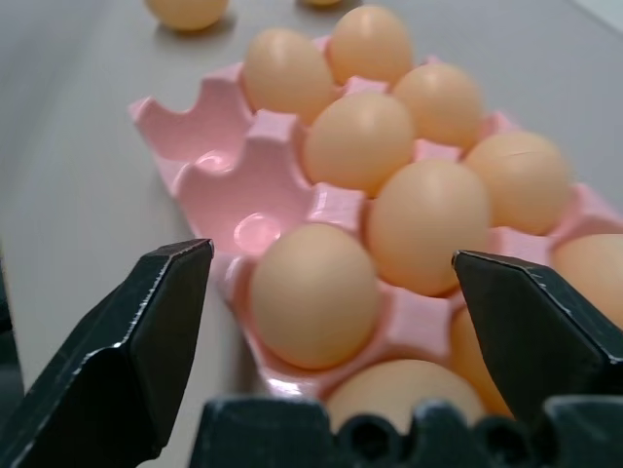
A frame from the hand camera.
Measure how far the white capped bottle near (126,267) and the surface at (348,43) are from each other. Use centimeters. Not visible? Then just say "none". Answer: none
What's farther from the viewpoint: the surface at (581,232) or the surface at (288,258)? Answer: the surface at (581,232)
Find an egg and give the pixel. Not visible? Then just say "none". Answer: (313,295)
